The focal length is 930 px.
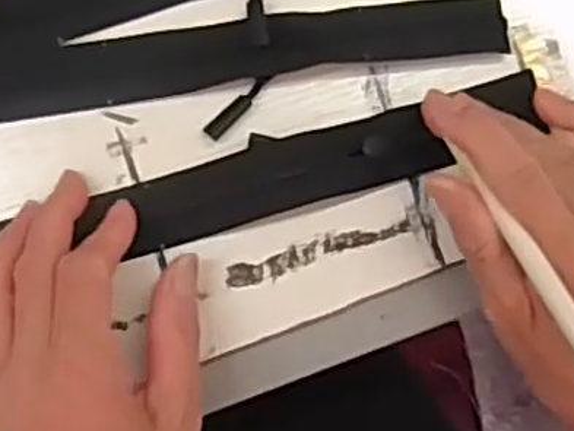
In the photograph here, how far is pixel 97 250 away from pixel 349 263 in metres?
0.109

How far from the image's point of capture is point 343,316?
405 millimetres

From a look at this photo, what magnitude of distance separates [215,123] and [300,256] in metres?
0.068

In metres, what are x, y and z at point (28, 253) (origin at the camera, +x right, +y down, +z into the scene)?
(-0.102, 0.015, 0.365)

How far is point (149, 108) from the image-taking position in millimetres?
405

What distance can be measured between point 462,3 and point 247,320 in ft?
0.559

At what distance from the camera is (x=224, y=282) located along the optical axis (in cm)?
39.8

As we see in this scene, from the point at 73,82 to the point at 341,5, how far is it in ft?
0.404

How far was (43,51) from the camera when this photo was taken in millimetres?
402

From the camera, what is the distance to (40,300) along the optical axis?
0.355 meters

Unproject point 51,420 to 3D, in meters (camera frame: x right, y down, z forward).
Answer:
(-0.084, 0.073, 0.336)

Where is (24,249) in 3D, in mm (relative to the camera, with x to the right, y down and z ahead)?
(-104, 13, 367)

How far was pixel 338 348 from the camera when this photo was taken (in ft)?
1.338

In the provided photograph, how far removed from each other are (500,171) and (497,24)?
0.096 metres

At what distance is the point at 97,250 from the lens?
14.31 inches

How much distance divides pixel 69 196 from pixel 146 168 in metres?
0.035

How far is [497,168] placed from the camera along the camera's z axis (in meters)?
0.350

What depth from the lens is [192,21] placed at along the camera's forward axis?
405mm
